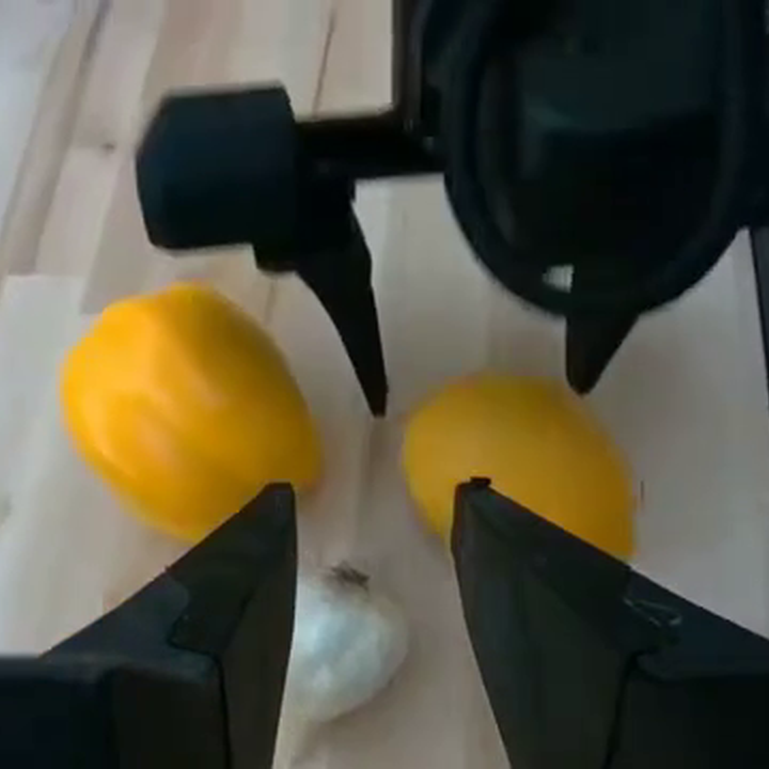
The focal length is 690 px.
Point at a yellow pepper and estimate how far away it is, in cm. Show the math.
Pixel: (182, 398)
Edges: (82, 454), (285, 363)
Apparent size = √((285 - 82)² + (454 - 363)²) = 222 px
Physical size ≈ 6.9 cm
Distance from the camera = focal length × physical size / apparent size = 690 × 6.9 / 222 = 21.4 cm
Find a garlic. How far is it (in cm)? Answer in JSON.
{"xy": [347, 650], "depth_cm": 19.4}
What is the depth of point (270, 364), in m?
0.214
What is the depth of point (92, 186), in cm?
33.5
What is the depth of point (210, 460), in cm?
20.2
